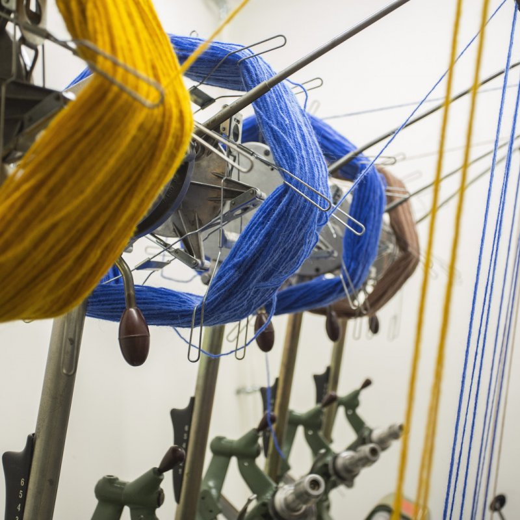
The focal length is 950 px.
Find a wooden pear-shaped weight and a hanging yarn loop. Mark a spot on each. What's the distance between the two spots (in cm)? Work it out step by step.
Wooden pear-shaped weight: at (134, 337), depth: about 130.0 cm
Hanging yarn loop: at (269, 221), depth: about 141.2 cm
Gap in the image plane: about 24.6 cm
Depth gap = 141.2 - 130.0 = 11.2 cm
Straight-line distance = sqrt(gap in the image plane^2 + depth gap^2) = sqrt(24.6^2 + 11.2^2) = 27.0 cm
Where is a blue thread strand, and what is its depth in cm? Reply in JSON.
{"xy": [474, 298], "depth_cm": 128.7}
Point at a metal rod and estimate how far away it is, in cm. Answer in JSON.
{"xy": [283, 390], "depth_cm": 241.9}
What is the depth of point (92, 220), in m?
1.076
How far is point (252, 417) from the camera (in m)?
2.928
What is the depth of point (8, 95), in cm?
108.8
